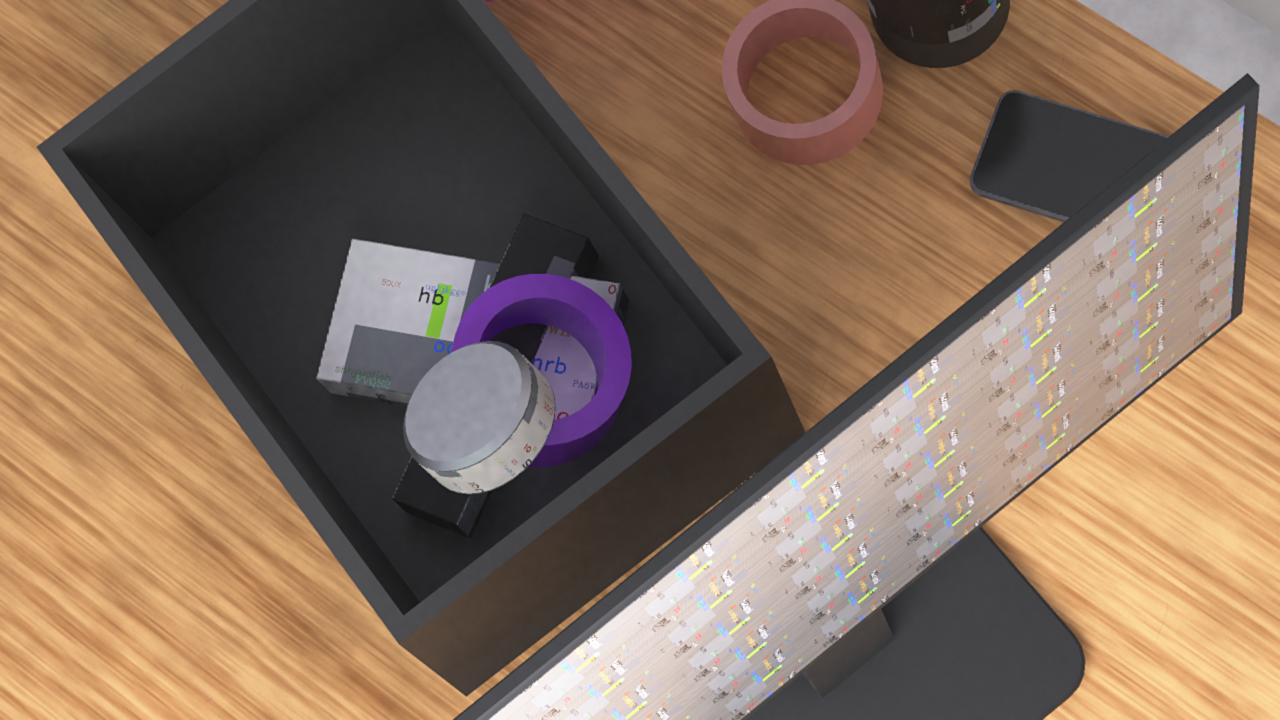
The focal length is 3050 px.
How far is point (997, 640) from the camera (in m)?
1.784
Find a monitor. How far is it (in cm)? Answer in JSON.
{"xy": [923, 487], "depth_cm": 151.3}
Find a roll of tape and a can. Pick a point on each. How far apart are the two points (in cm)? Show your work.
Roll of tape: at (575, 320), depth ≈ 181.7 cm
Can: at (479, 417), depth ≈ 170.8 cm
Gap across the image ≈ 7.6 cm
Depth gap = 181.7 - 170.8 = 10.9 cm
Total distance = √(gap across the image² + depth gap²) = √(7.6² + 10.9²) = 13.3 cm
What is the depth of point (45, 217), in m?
1.973
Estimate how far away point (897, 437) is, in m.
1.408
